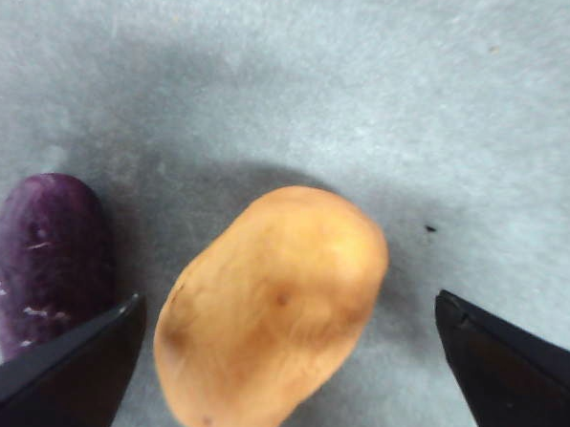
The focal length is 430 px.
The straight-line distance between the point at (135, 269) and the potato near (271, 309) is 0.098 m.
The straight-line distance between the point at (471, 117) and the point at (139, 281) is 0.155 m.
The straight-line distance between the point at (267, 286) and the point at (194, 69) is 0.112 m.
